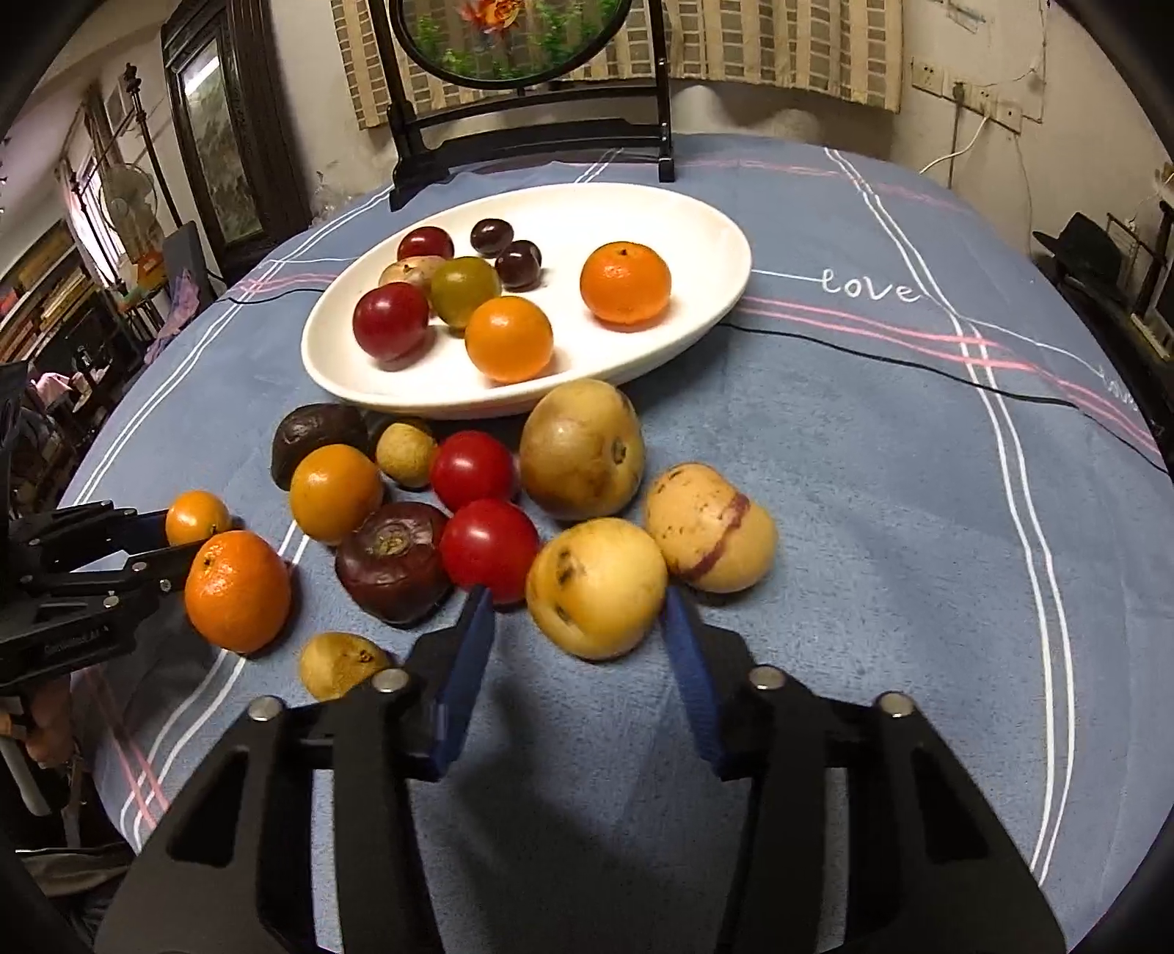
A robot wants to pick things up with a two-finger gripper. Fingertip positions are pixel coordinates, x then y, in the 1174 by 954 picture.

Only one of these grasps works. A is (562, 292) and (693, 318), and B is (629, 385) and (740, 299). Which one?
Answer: A

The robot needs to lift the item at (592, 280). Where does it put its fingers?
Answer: [[568, 341], [680, 270]]

